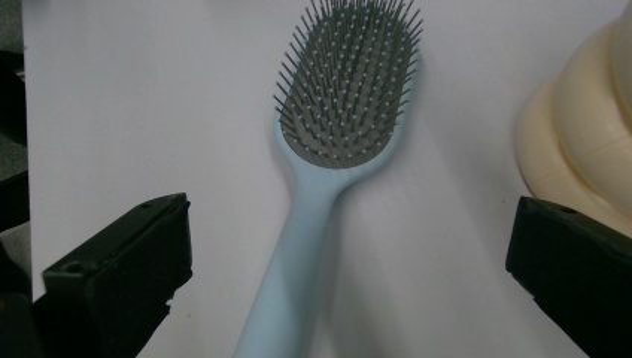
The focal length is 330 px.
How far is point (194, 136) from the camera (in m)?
0.199
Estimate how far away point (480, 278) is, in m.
0.162
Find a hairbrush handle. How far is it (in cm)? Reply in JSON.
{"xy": [273, 333], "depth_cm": 14.4}
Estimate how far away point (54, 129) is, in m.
0.209
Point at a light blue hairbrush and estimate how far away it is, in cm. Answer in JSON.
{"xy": [349, 66], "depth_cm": 17.5}
